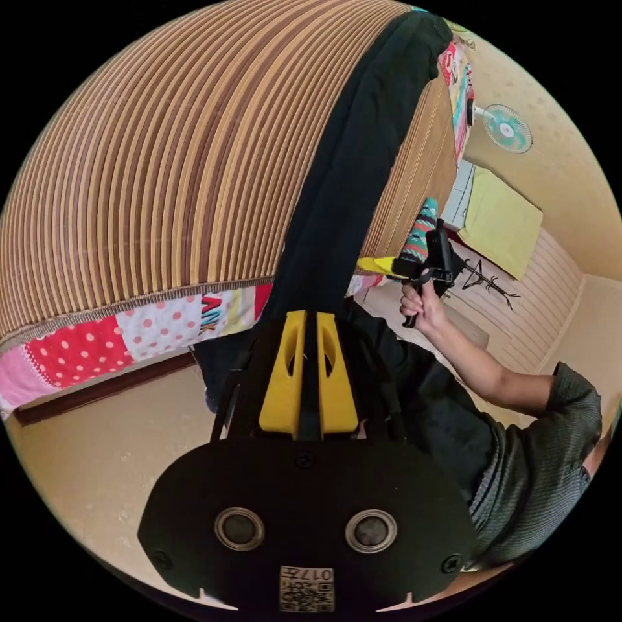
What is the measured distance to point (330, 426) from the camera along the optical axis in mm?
63

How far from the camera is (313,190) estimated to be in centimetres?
27.4

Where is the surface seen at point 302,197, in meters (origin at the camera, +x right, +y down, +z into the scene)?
(-0.017, -0.206, 0.277)

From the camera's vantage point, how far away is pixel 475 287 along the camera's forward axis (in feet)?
5.76

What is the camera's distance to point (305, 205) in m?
0.28

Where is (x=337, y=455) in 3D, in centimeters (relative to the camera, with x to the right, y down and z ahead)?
(0.8, 4.3, 4.8)

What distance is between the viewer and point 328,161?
24.7 cm

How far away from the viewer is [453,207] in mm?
1385

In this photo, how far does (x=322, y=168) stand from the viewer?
0.25 meters

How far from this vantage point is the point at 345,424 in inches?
2.47

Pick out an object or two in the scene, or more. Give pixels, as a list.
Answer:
- black pants (363, 168)
- bamboo mat (162, 162)
